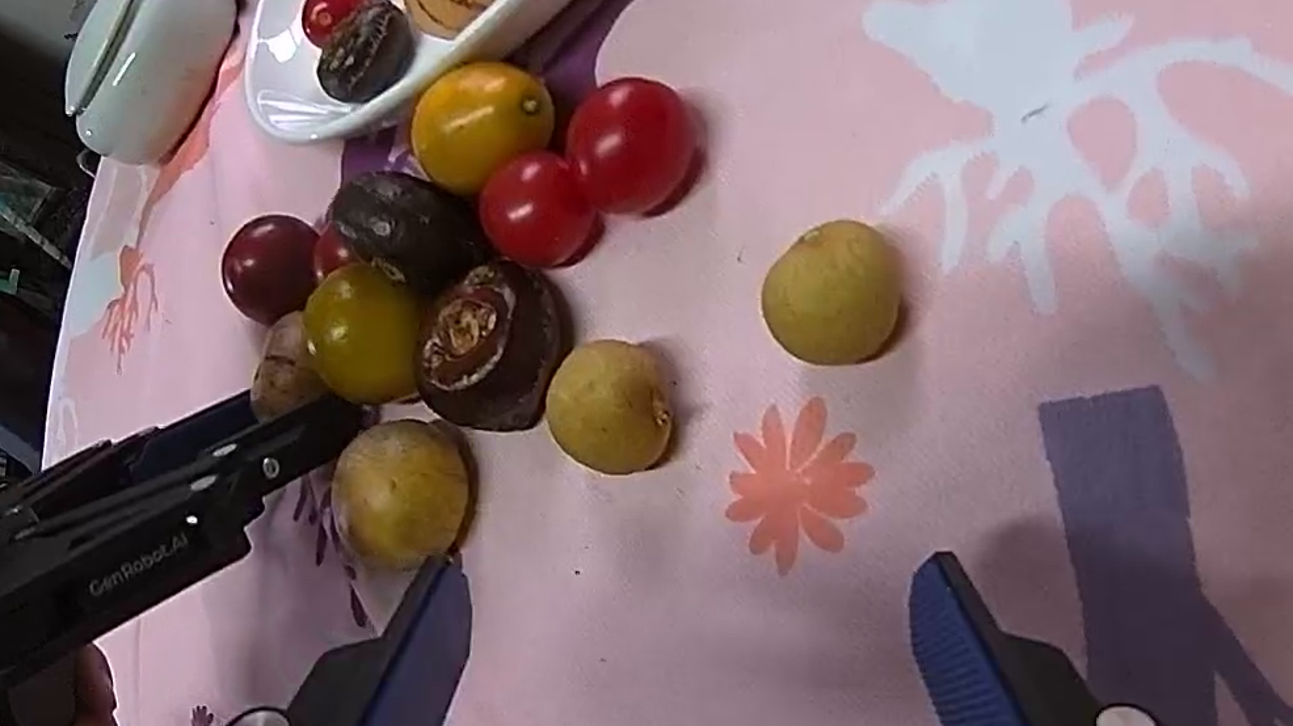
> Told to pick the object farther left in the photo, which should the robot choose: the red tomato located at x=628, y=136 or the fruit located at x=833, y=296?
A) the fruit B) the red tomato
B
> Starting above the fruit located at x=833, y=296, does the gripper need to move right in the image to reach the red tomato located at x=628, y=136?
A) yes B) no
B
